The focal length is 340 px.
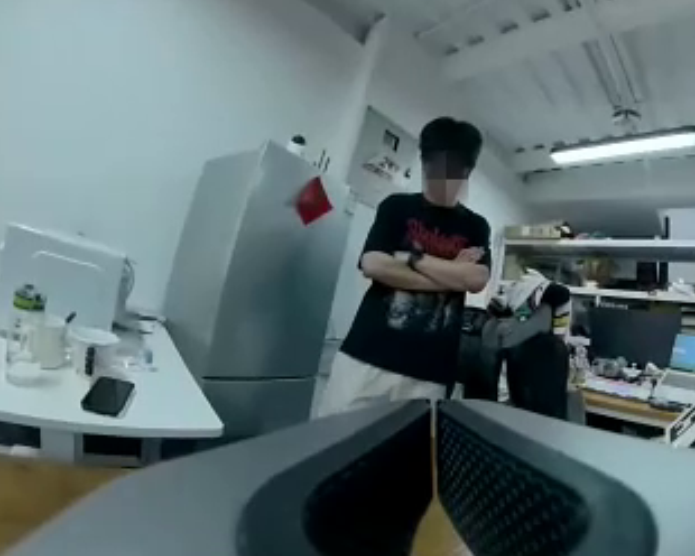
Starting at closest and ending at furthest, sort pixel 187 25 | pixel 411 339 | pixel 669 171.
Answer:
pixel 411 339, pixel 187 25, pixel 669 171

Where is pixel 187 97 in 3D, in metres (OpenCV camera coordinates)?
(-0.827, -0.857, 1.526)

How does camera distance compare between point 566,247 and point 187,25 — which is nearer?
point 187,25

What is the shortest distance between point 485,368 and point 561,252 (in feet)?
5.861

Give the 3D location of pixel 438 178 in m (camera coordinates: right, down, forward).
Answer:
(0.308, -0.347, 1.108)

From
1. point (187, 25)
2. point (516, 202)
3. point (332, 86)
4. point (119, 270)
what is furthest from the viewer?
point (516, 202)

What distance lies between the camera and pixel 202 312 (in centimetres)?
119.7

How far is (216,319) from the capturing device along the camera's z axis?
1127 mm

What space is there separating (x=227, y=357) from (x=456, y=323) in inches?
31.28

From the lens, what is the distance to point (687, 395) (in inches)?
44.95

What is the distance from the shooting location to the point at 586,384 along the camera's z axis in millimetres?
1654

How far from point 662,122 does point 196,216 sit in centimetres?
348.7

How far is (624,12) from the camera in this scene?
3.566 feet

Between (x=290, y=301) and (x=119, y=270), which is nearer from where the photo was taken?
(x=119, y=270)

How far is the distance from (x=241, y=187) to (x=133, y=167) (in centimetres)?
66.9

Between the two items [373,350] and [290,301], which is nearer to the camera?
[373,350]

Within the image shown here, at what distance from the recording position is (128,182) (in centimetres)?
144.0

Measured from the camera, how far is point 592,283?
8.192ft

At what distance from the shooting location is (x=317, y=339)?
145.6cm

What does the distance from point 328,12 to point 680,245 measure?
317.0 cm

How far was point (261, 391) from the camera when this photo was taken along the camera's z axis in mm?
1283

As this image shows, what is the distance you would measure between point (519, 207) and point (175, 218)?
11.222 ft

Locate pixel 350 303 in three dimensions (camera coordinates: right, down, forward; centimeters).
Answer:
(1.7, 14.7, 195.4)
